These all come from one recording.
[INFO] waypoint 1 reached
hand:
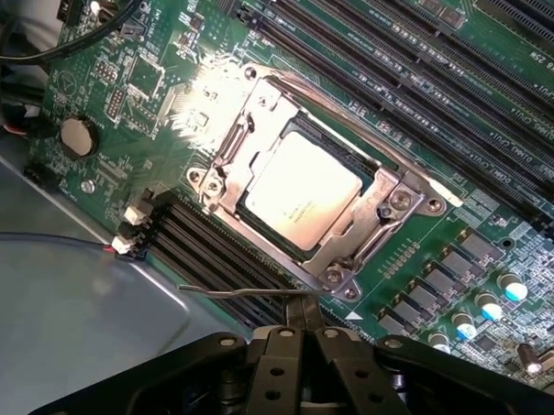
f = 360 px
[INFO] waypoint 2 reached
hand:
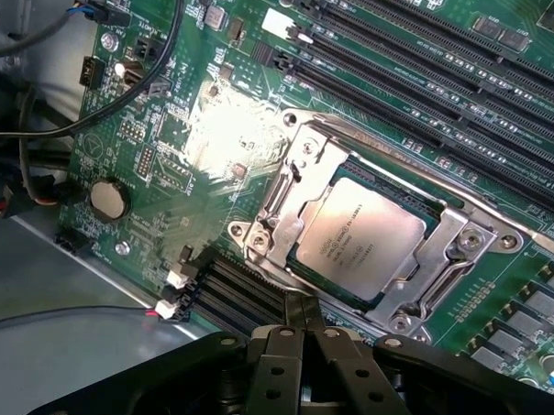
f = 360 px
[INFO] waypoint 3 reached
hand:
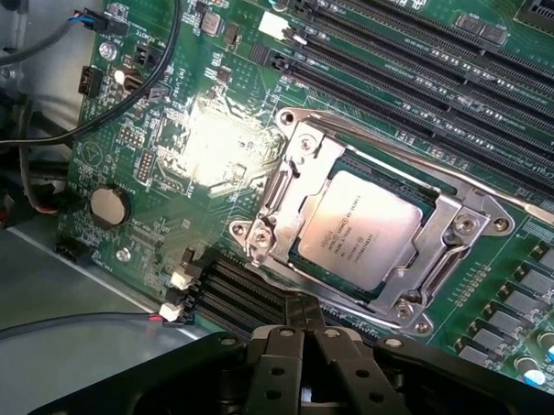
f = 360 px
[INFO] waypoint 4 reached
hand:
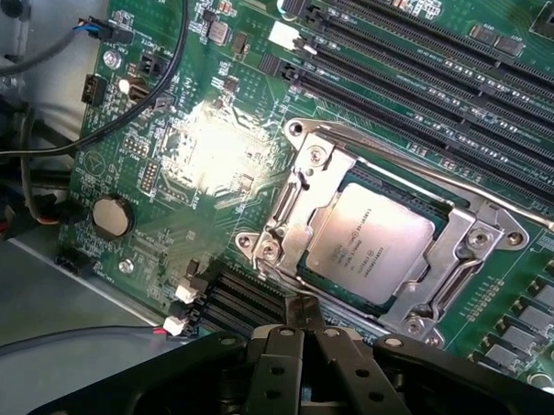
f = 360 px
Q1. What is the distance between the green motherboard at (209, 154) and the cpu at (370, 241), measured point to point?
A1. 7.8 cm

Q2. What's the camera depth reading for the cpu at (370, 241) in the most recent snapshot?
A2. 14.5 cm

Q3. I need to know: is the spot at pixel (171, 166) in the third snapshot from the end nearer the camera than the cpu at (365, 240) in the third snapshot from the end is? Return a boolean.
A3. false

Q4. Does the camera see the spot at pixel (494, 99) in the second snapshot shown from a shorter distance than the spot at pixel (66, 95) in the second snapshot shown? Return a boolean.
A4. true

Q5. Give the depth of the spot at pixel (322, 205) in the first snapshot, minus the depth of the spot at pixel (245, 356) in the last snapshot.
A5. 5.3 cm

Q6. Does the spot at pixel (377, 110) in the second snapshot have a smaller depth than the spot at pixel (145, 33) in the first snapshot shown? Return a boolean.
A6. true

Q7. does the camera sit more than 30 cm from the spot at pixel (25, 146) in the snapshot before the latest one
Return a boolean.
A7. false

